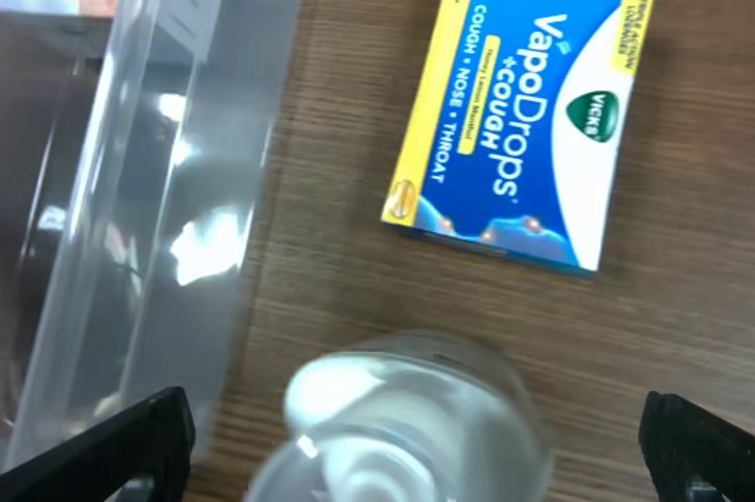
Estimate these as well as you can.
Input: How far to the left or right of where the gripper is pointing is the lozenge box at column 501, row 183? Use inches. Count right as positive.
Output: +1.0
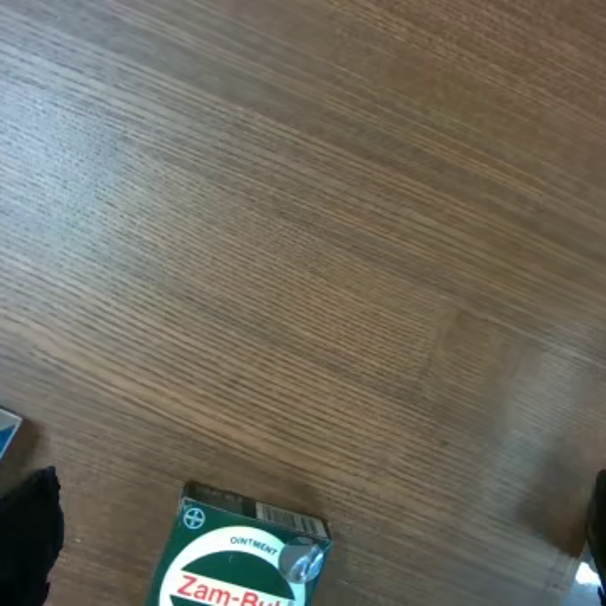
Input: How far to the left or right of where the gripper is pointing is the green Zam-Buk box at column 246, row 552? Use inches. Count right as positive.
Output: -1.2
